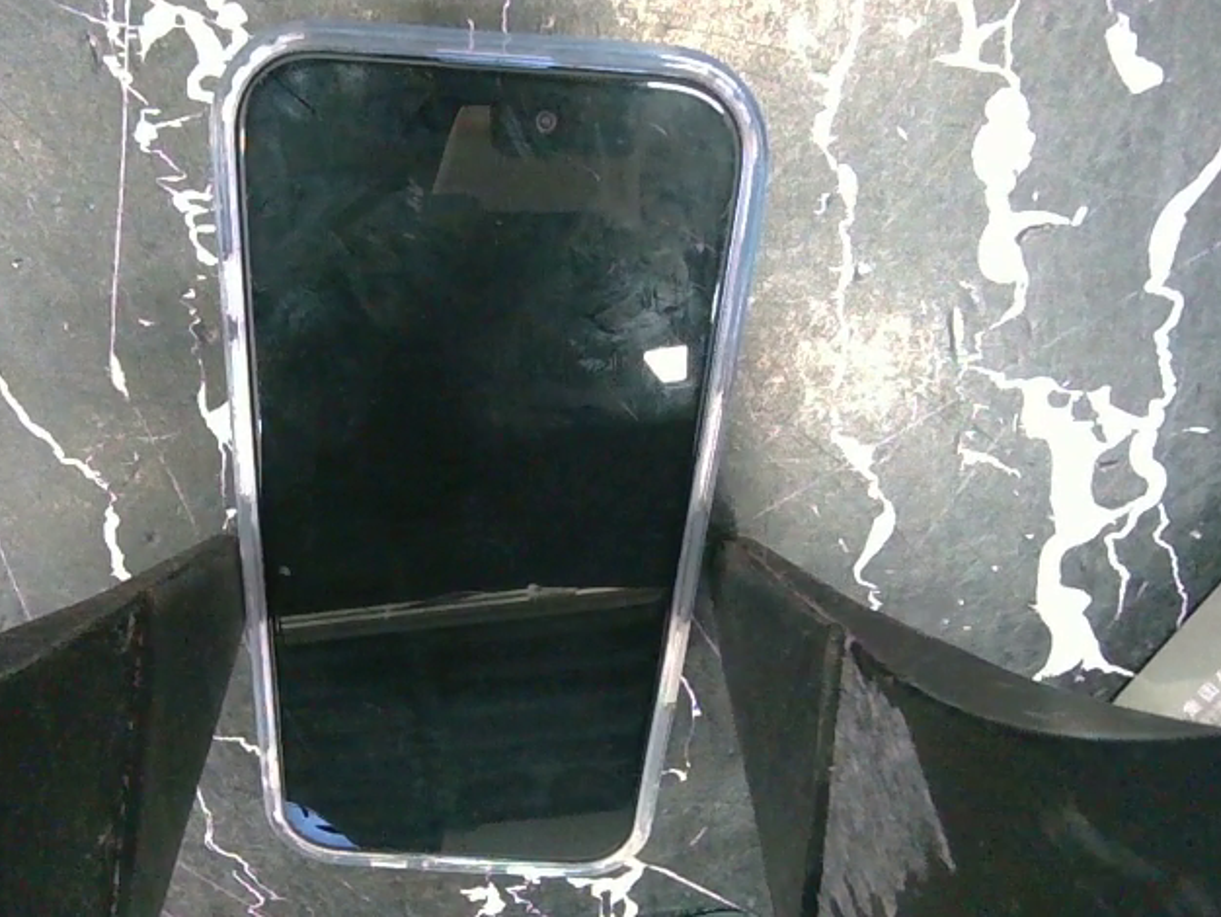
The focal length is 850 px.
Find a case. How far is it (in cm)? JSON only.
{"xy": [406, 43], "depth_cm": 11.1}
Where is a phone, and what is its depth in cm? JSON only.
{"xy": [486, 194], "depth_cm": 11.8}
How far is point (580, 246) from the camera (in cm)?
12.1
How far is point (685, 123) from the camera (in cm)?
11.4
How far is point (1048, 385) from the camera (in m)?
0.14
